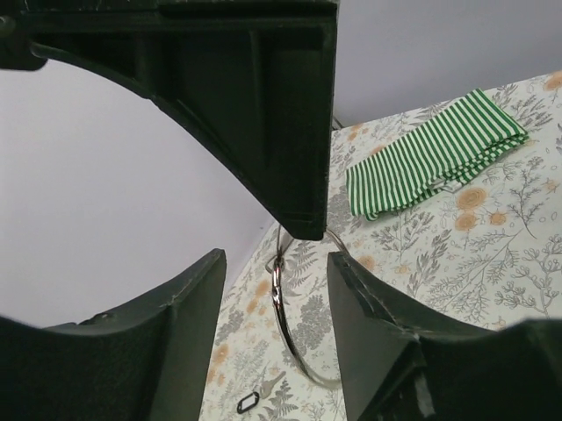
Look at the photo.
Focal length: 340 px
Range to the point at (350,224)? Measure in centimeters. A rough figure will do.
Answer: About 62 cm
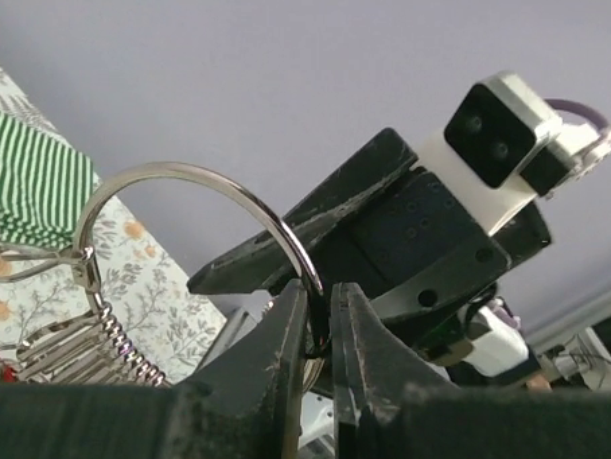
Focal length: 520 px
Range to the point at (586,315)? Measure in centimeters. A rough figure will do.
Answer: About 73 cm
